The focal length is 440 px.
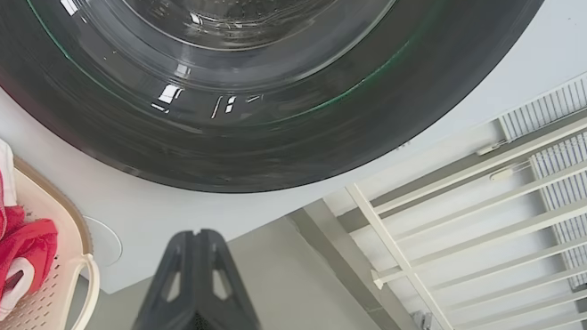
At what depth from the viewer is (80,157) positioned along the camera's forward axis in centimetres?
44.5

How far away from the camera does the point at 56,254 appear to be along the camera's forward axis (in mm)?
461

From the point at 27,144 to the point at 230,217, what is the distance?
244 mm

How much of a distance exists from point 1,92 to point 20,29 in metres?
0.078

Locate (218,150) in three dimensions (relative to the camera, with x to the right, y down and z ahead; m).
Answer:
(-0.075, -0.014, 0.438)

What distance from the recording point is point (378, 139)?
0.437 m

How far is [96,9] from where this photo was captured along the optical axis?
388mm

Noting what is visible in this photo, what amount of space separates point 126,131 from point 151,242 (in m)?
0.157

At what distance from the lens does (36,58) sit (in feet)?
1.254

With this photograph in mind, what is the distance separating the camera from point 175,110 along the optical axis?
0.434 meters

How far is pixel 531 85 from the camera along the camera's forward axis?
417 mm

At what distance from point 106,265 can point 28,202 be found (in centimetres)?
13.5

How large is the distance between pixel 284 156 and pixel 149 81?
6.14 inches

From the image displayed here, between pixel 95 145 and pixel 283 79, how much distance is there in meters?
0.200

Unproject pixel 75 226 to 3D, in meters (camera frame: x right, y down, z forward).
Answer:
(-0.249, 0.070, 0.458)

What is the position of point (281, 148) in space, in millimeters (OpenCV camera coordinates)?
(-12, -16, 445)

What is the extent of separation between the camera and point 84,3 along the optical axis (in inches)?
15.00

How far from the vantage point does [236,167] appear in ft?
1.442
